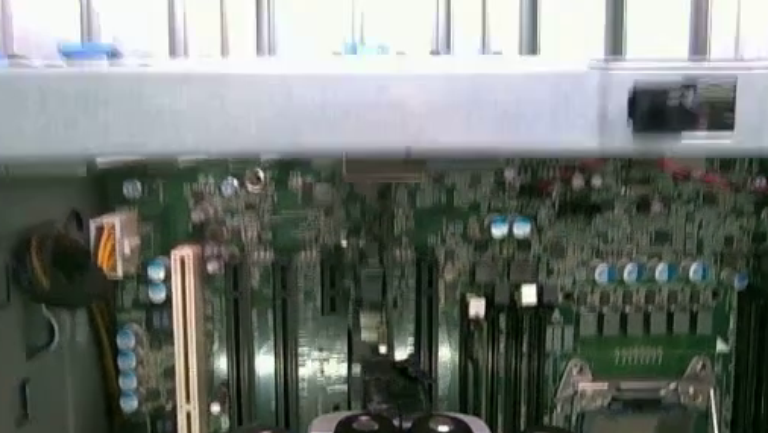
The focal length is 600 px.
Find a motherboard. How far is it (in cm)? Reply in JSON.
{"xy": [519, 295], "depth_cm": 24.7}
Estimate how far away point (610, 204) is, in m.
0.259
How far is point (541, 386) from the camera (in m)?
0.265
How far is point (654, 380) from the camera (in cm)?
26.6
